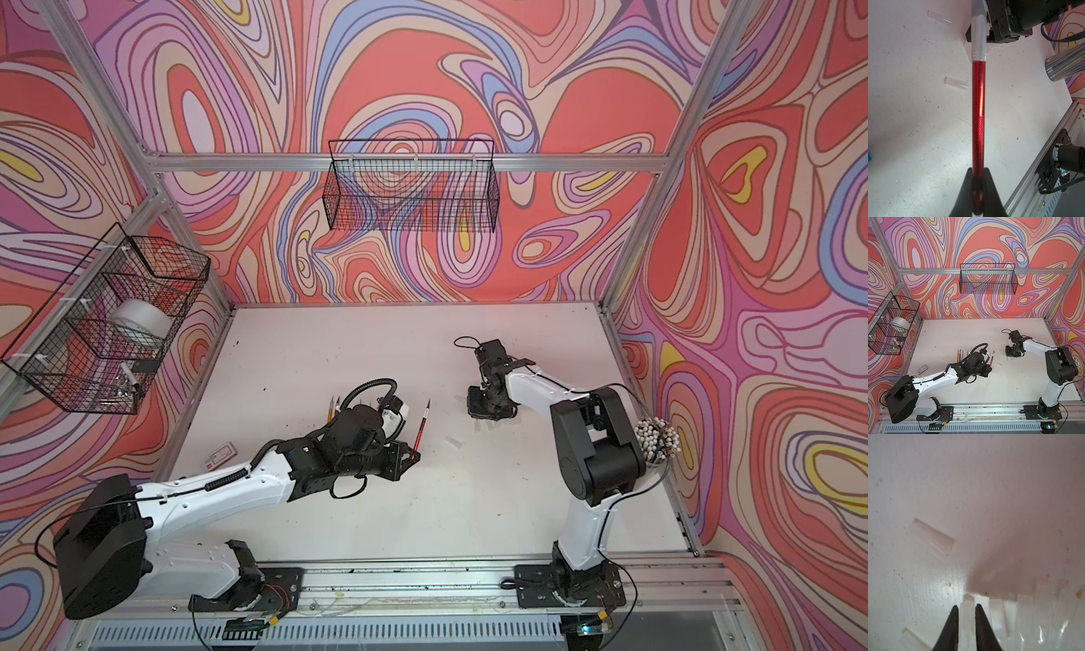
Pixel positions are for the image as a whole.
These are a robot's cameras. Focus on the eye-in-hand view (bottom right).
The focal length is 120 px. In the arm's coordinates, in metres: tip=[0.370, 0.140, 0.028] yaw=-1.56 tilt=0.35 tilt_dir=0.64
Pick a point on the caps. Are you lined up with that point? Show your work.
Caps: pixel (931, 536)
Spot straight below the gripper: (972, 597)
Gap right in the image ~ -0.037 m
Gap up in the image ~ 0.052 m
Image right, in the arm's axes = (cos(yaw), sin(yaw)) = (cos(-1.56), sin(-1.56)) = (0.011, -1.000)
Image up, in the arm's axes = (-sin(yaw), cos(yaw)) = (1.000, 0.011)
Move = gap right * image right + gap up * image up = -0.037 * (0.011, -1.000) + 0.052 * (1.000, 0.011) = (0.052, 0.038) m
New position = tip + move = (0.370, 0.140) + (0.052, 0.038) = (0.422, 0.178) m
Length of the move = sqrt(0.052**2 + 0.038**2) = 0.064 m
Lined up (within 0.02 m)? 0.064 >= 0.02, so no
